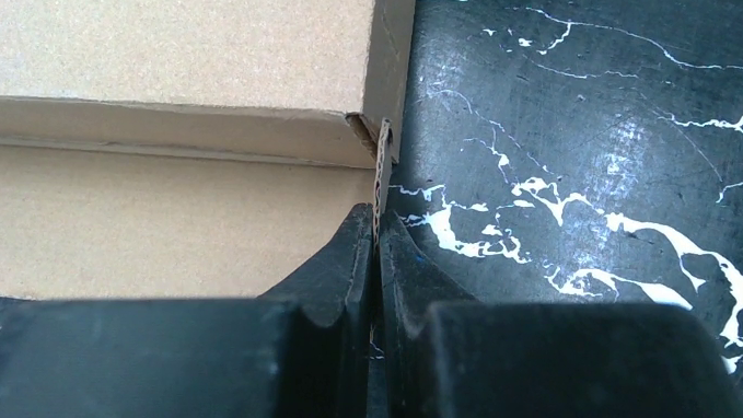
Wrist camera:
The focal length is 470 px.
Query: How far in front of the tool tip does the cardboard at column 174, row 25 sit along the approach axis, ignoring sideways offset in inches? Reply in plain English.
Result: Approximately 0.9 inches.
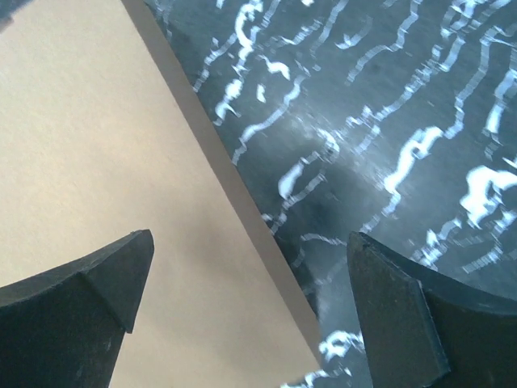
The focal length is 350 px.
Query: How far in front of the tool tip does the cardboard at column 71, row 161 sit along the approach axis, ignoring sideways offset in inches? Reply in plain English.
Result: Approximately 2.5 inches.
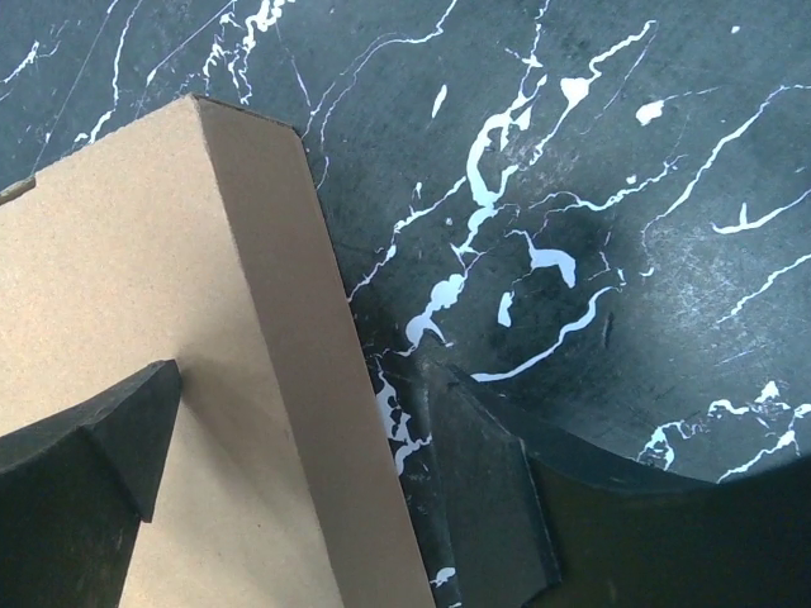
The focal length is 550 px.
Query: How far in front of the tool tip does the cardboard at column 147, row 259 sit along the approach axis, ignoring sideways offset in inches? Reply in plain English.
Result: Approximately 1.0 inches.
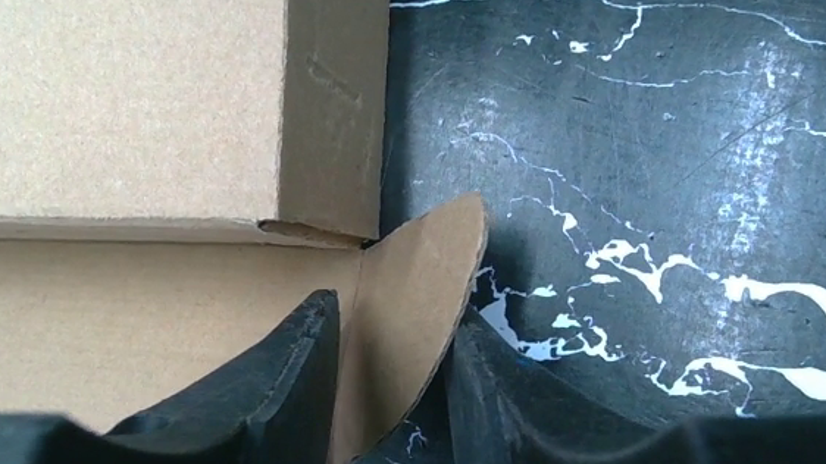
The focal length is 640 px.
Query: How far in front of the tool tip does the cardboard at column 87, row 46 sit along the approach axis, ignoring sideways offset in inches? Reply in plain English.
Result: Approximately 0.9 inches.
